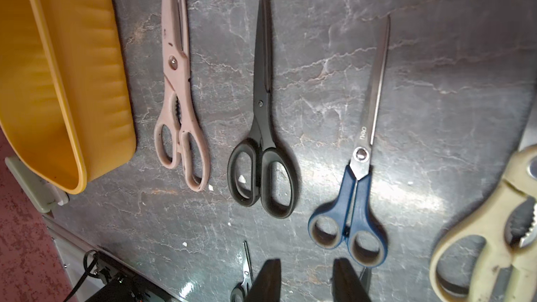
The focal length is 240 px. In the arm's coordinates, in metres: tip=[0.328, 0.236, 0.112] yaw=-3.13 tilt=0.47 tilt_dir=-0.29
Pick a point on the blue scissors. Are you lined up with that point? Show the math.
Blue scissors: at (332, 213)
Going straight down, the gripper lands at: (360, 173)
Gap right in the picture ≈ -0.019 m
Gap up in the picture ≈ -0.038 m
Picture right, in the arm's axes = (cos(yaw), sin(yaw)) = (cos(-3.13), sin(-3.13)) = (-1.000, -0.012)
Picture up, in the arm's axes = (-sin(yaw), cos(yaw)) = (0.012, -1.000)
Move = gap right × picture right + gap up × picture up = -0.019 × (-1.000, -0.012) + (-0.038) × (0.012, -1.000) = (0.019, 0.038) m
New position = tip + move = (0.328, 0.236) + (0.019, 0.038) = (0.347, 0.274) m
Length of the move = √(0.019² + 0.038²) = 0.042 m
Lined up (within 0.02 m)? 0.042 ≥ 0.02, so no
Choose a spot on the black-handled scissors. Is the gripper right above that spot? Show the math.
Black-handled scissors: at (259, 146)
Going straight down, the gripper lands at: (360, 173)
Gap right in the picture ≈ -0.088 m
Gap up in the picture ≈ 0.006 m
Picture right, in the arm's axes = (cos(yaw), sin(yaw)) = (cos(-3.13), sin(-3.13)) = (-1.000, -0.012)
Picture up, in the arm's axes = (-sin(yaw), cos(yaw)) = (0.012, -1.000)
Move = gap right × picture right + gap up × picture up = -0.088 × (-1.000, -0.012) + 0.006 × (0.012, -1.000) = (0.088, -0.005) m
New position = tip + move = (0.328, 0.236) + (0.088, -0.005) = (0.416, 0.231) m
Length of the move = √(0.088² + (-0.005)²) = 0.088 m
Lined up (within 0.02 m)? 0.088 ≥ 0.02, so no
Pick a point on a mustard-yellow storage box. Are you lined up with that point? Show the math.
Mustard-yellow storage box: at (44, 47)
Going straight down, the gripper lands at: (360, 173)
Gap right in the picture ≈ -0.239 m
Gap up in the picture ≈ 0.081 m
Picture right, in the arm's axes = (cos(yaw), sin(yaw)) = (cos(-3.13), sin(-3.13)) = (-1.000, -0.012)
Picture up, in the arm's axes = (-sin(yaw), cos(yaw)) = (0.012, -1.000)
Move = gap right × picture right + gap up × picture up = -0.239 × (-1.000, -0.012) + 0.081 × (0.012, -1.000) = (0.240, -0.078) m
New position = tip + move = (0.328, 0.236) + (0.240, -0.078) = (0.568, 0.158) m
Length of the move = √(0.240² + (-0.078)²) = 0.252 m
Lined up (within 0.02 m)? 0.252 ≥ 0.02, so no
